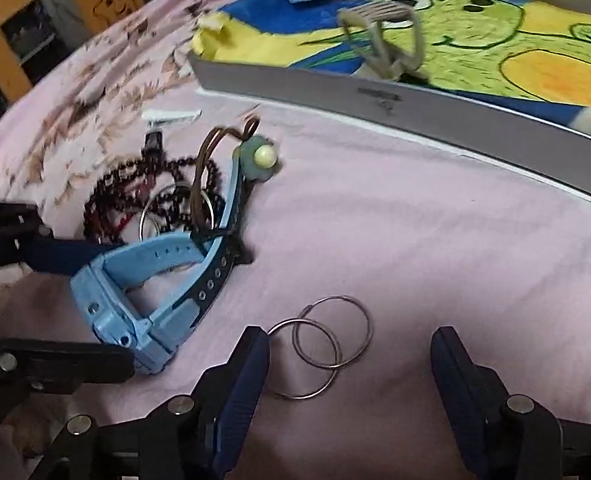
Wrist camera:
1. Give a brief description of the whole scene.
Dark gripper parts reach in over a pale pink cloth on which two thin metal rings overlap. To the left are a light blue object and some dark beaded items, and a colourful board-like object with a grey edge lies along the top.
2. What is the distance between the camera and the spot at (536, 10)? [cm] Tell me briefly.
About 21.1 centimeters from the camera.
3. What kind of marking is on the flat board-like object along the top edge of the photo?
It has a colourful design in yellow, green and blue with dark curved lines.
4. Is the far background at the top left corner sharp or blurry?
It looks soft and somewhat blurry.
5. Depth reading at the pink bedsheet at (504, 244)? [cm] Tell me briefly.
Maybe 11.9 centimeters.
6. camera to the spot at (265, 434) distance pls
[cm] Tell me briefly.
Depth: 10.5 centimeters.
7. What's farther from the viewpoint: the spot at (131, 237) or the spot at (422, 123)? Answer in a sentence.
The spot at (131, 237) is further away.
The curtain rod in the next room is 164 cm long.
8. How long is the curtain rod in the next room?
164 cm
